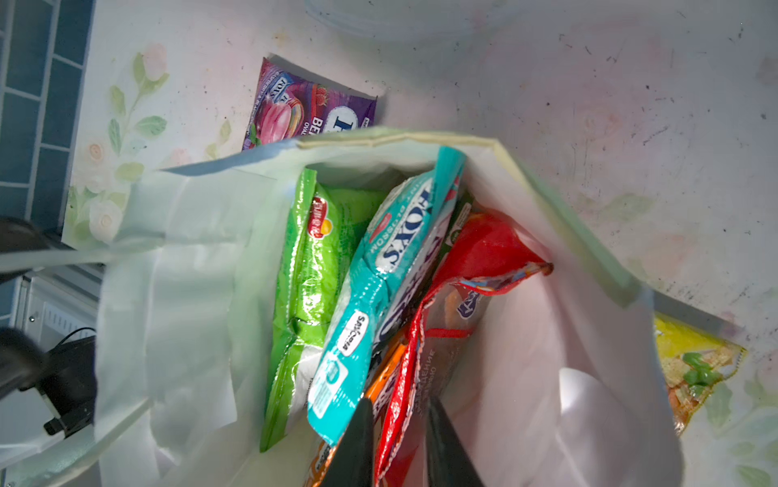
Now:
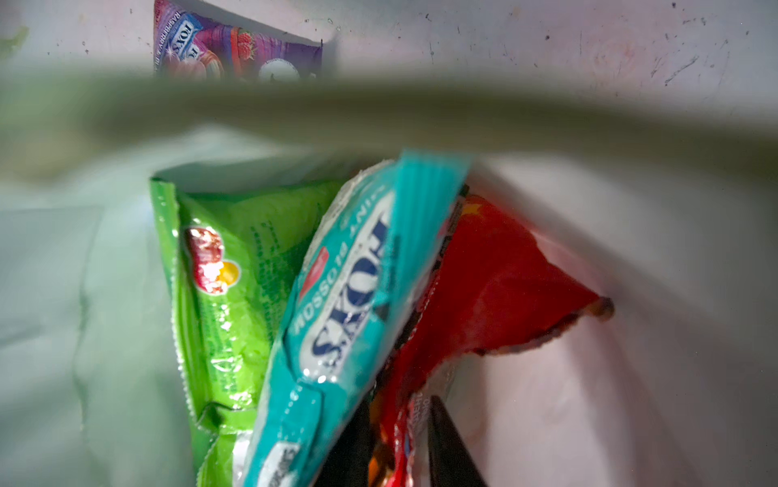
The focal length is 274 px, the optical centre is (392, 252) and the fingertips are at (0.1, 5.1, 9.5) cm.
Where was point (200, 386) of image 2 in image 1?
[292, 302]
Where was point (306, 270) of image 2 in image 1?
[373, 226]
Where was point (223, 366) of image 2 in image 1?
[308, 290]
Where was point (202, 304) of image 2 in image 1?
[307, 245]
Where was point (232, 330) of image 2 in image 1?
[320, 264]
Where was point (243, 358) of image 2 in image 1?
[321, 286]
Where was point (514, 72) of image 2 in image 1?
[521, 128]
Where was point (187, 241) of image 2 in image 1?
[311, 204]
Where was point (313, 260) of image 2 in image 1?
[379, 221]
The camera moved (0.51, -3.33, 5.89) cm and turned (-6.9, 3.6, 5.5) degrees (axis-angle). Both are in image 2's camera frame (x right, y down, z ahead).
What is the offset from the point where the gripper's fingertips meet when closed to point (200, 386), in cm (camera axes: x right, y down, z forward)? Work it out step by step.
Same point in image 1: (292, 302)
Lens distortion: small
Corrected for the turn = (292, 302) rotated by (6.9, -3.6, -5.5) degrees = (278, 280)
Parallax in y = 280 - 386 = -106 px
Pixels from centre = 280 - 252 = 28 px
Depth = (focal length * move down - pixels from centre * move ahead) / parallax = (274 * (-3.33) - 28 * 5.89) / (-106) = (-912.42 - 164.92) / (-106) = -1077.34 / (-106) = 10.2 cm
Right of the camera ~ -7.2 cm
Down from the camera ~ 4.7 cm
Offset = (right, down, depth) - fingertips = (-7.2, 4.7, 10.2) - (0.1, 5.1, 9.5) = (-7.3, -0.4, 0.7) cm
Would closing now pinch that exact spot? no
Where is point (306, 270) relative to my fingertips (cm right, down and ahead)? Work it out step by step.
Same point in image 1: (373, 226)
Lens distortion: small
Corrected for the turn = (373, 226) rotated by (6.9, -3.6, -5.5) degrees = (351, 195)
Parallax in y = 195 - 270 = -75 px
Pixels from centre = 195 - 252 = -57 px
Depth = (focal length * move down - pixels from centre * move ahead) / parallax = (274 * (-3.33) - (-57) * 5.89) / (-75) = (-912.42 - (-335.73)) / (-75) = -576.69 / (-75) = 7.7 cm
Right of the camera = (x - centre x) * depth / focal length = (306 - 392) * 7.7 / 274 = -2.4 cm
Down from the camera = (y - centre y) * depth / focal length = (270 - 252) * 7.7 / 274 = 0.5 cm
Offset = (right, down, depth) - fingertips = (-2.4, 0.5, 7.7) - (0.1, 5.1, 9.5) = (-2.5, -4.6, -1.8) cm
Would closing now pinch that exact spot? no
